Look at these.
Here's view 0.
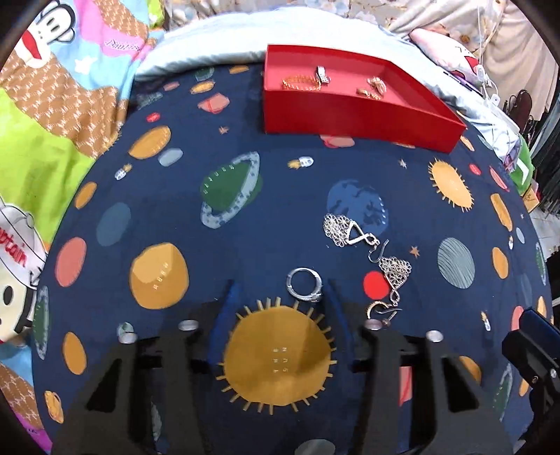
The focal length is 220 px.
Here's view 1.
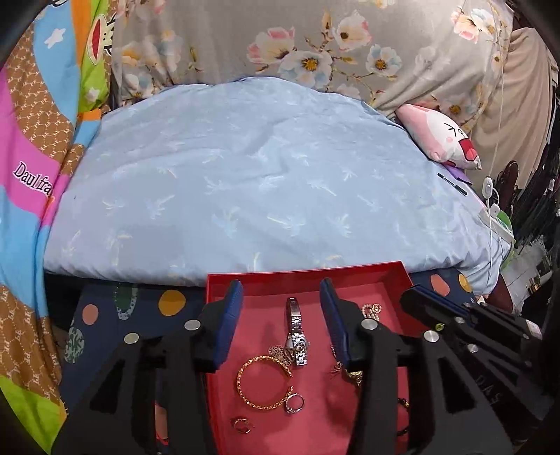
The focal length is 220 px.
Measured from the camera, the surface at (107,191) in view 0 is 0.163 m away.
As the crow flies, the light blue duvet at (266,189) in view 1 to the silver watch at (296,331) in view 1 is 0.211 m.
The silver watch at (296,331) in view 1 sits 0.216 m from the camera.
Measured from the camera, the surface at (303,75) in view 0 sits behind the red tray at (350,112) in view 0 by 0.120 m.
